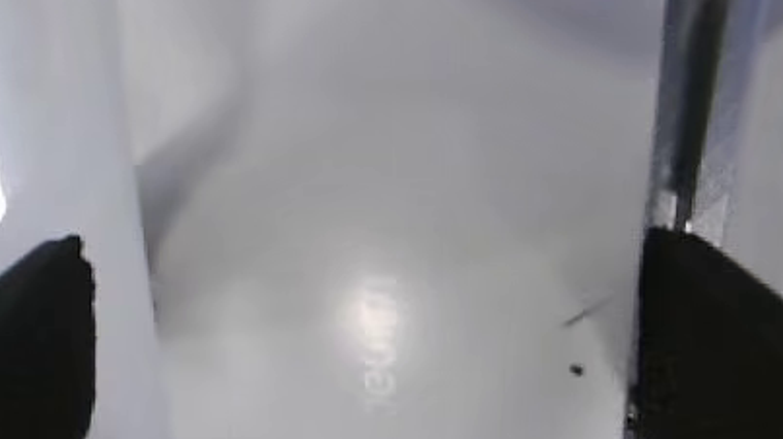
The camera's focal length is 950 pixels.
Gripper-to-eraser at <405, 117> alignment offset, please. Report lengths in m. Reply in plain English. Adjust 0.005 metres right and 0.027 metres up.
